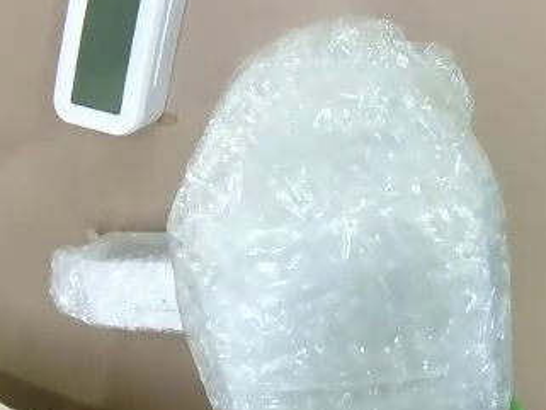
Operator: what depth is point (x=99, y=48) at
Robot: Roughly 40 centimeters.
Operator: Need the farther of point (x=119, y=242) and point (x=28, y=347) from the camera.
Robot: Point (x=28, y=347) sits farther back.
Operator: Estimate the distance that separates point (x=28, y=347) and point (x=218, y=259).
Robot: Roughly 51 centimeters.
